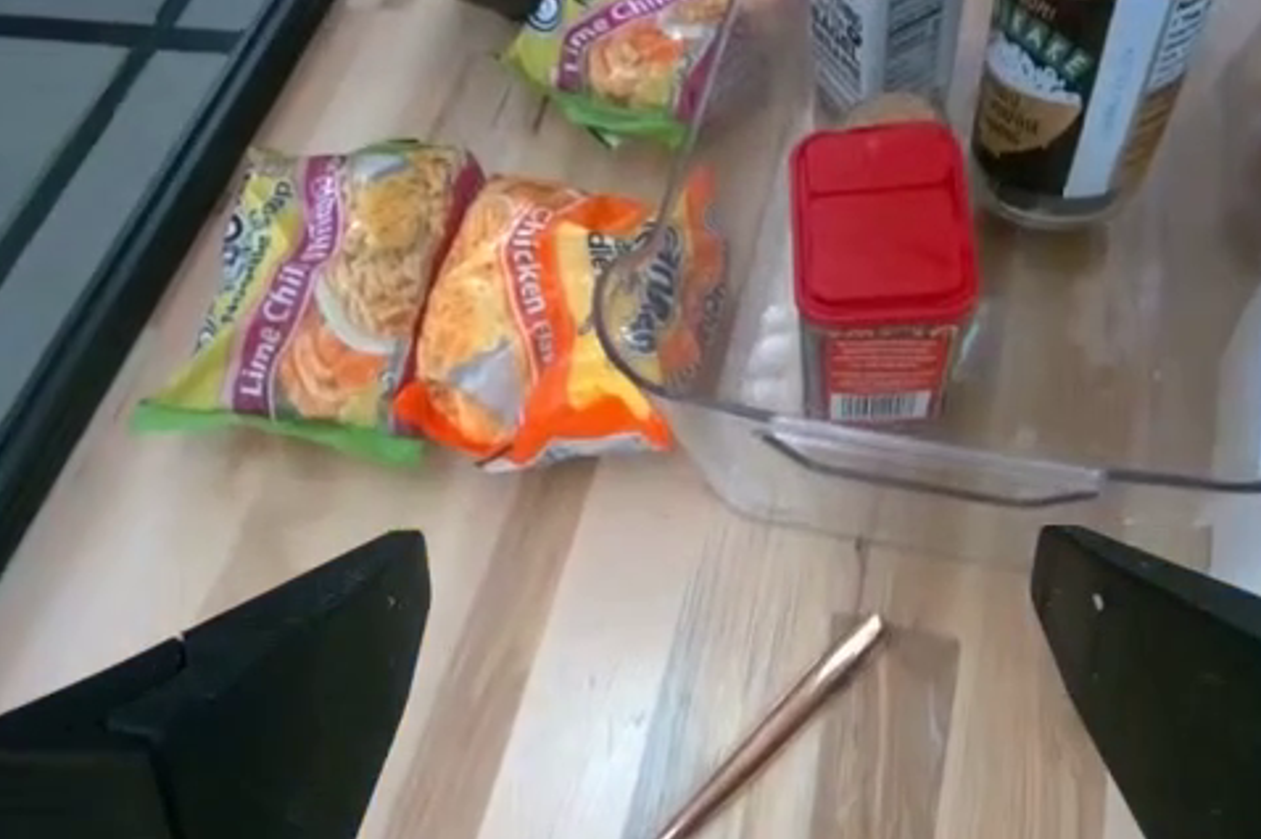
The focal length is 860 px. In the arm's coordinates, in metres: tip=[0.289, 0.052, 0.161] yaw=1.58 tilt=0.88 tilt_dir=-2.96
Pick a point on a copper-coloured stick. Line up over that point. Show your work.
Copper-coloured stick: pixel (758, 753)
Spot straight below the gripper: (818, 758)
Offset right in the image ≈ -0.018 m
Offset up in the image ≈ 0.001 m
Image right, in the arm's axes = (cos(yaw), sin(yaw)) = (cos(1.58), sin(1.58)) = (-0.009, 1.000)
Image up, in the arm's axes = (-sin(yaw), cos(yaw)) = (-1.000, -0.009)
Move = offset right · image right + offset up · image up = -0.018 · (-0.009, 1.000) + 0.001 · (-1.000, -0.009) = (-0.001, -0.018) m
Target = tip + move = (0.289, 0.052) + (-0.001, -0.018) = (0.288, 0.034) m
Distance to move = √((-0.001)² + (-0.018)²) = 0.018 m
Lined up to begin with (within 0.02 m)? 0.018 < 0.02, so yes
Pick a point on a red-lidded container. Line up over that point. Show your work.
Red-lidded container: pixel (879, 267)
Spot straight below the gripper: (818, 758)
Offset right in the image ≈ 0.030 m
Offset up in the image ≈ 0.109 m
Image right, in the arm's axes = (cos(yaw), sin(yaw)) = (cos(1.58), sin(1.58)) = (-0.009, 1.000)
Image up, in the arm's axes = (-sin(yaw), cos(yaw)) = (-1.000, -0.009)
Move = offset right · image right + offset up · image up = 0.030 · (-0.009, 1.000) + 0.109 · (-1.000, -0.009) = (-0.109, 0.029) m
Target = tip + move = (0.289, 0.052) + (-0.109, 0.029) = (0.180, 0.081) m
Distance to move = √((-0.109)² + 0.029²) = 0.113 m
Lined up to begin with (within 0.02 m)? 0.113 ≥ 0.02, so no
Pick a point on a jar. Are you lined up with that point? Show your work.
Jar: pixel (1109, 67)
Spot straight below the gripper: (818, 758)
Offset right in the image ≈ 0.101 m
Offset up in the image ≈ 0.167 m
Image right, in the arm's axes = (cos(yaw), sin(yaw)) = (cos(1.58), sin(1.58)) = (-0.009, 1.000)
Image up, in the arm's axes = (-sin(yaw), cos(yaw)) = (-1.000, -0.009)
Move = offset right · image right + offset up · image up = 0.101 · (-0.009, 1.000) + 0.167 · (-1.000, -0.009) = (-0.168, 0.099) m
Target = tip + move = (0.289, 0.052) + (-0.168, 0.099) = (0.121, 0.151) m
Distance to move = √((-0.168)² + 0.099²) = 0.195 m
Lined up (within 0.02 m)? 0.195 ≥ 0.02, so no
